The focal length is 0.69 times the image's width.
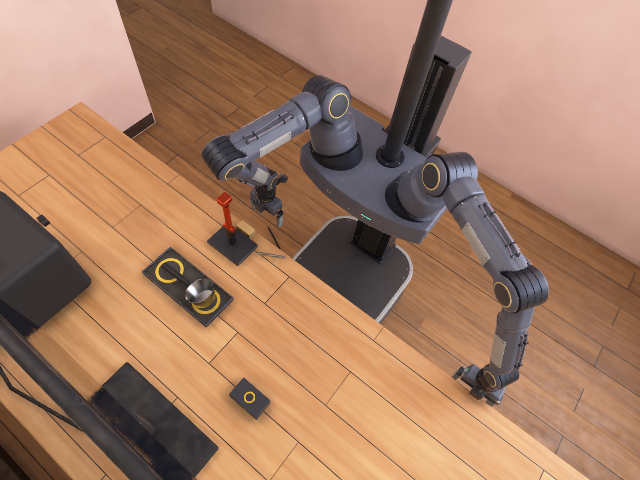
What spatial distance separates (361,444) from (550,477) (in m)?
0.52

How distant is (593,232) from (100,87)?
271.7 cm

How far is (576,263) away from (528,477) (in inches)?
60.95

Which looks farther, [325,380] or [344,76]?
[344,76]

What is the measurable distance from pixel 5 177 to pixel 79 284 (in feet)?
1.87

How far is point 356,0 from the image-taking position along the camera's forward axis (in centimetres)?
241.2

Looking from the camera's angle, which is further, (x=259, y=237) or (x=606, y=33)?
(x=606, y=33)

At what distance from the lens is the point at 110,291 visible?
53.89 inches

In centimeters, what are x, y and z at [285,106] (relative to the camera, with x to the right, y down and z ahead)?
(-9.2, -35.5, 118.2)

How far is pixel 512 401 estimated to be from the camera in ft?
6.59

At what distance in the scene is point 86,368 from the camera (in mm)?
1250

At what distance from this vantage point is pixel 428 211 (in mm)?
1217

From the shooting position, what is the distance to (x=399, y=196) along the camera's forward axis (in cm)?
124.7

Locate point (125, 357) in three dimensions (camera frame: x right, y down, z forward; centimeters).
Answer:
(-55.6, 33.6, 127.3)

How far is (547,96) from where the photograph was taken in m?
2.11

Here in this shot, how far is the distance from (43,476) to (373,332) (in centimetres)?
143.4

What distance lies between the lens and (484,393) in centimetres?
126.3

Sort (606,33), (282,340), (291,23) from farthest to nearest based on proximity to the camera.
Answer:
1. (291,23)
2. (606,33)
3. (282,340)

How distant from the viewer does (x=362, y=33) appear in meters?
2.54

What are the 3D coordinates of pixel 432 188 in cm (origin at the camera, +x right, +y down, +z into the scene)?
(28.4, -13.0, 112.4)

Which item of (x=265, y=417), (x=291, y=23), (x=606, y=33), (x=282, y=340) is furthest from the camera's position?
(x=291, y=23)

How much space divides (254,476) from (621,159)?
82.33 inches

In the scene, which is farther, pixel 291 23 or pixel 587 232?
pixel 291 23
